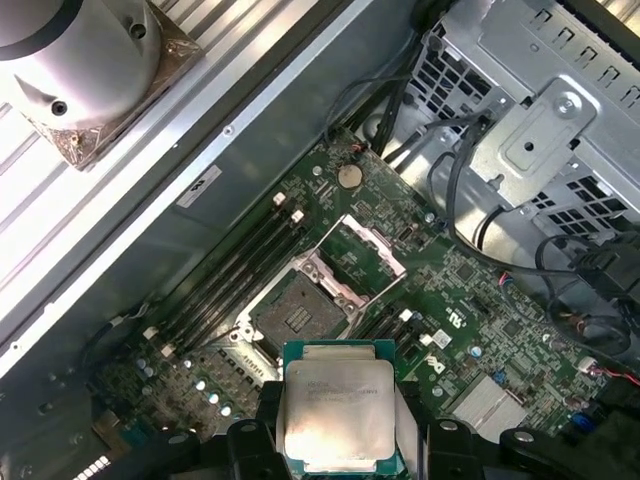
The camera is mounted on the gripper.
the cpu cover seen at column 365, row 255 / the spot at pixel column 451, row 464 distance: 23.8 centimeters
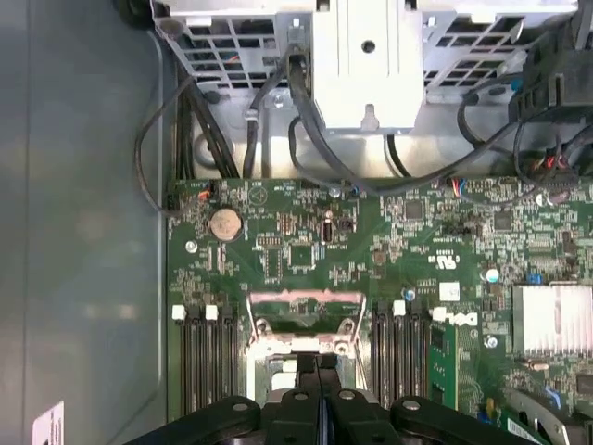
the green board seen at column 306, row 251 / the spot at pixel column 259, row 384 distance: 9.0 centimeters
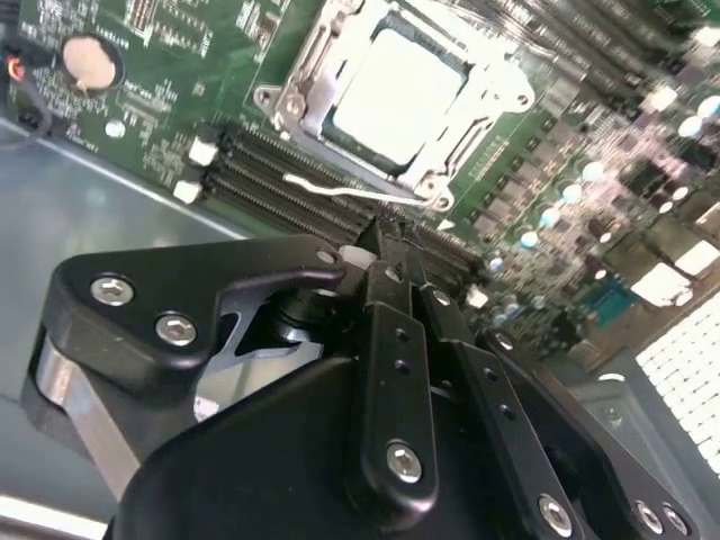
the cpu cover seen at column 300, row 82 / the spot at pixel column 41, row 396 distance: 14.7 centimeters
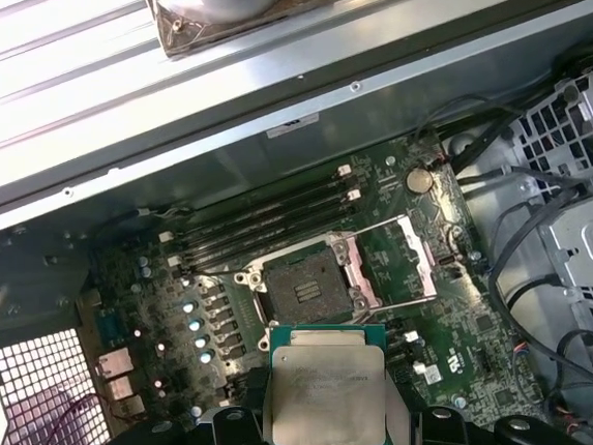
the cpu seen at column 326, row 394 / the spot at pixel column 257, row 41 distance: 31.7 centimeters
